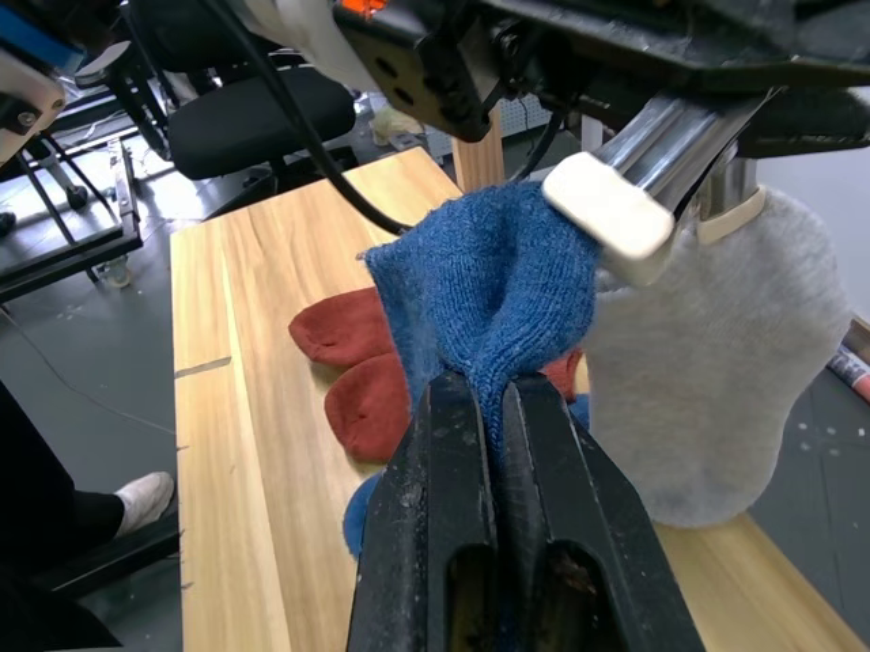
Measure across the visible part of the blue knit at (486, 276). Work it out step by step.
Real size ~ 5.3 cm
Opposite edges: (409, 392), (542, 194)
Size in the image = sqrt((542 - 409)**2 + (392 - 194)**2) = 239 px
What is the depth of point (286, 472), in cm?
34.6
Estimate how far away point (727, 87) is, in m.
0.083
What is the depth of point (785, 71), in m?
0.080
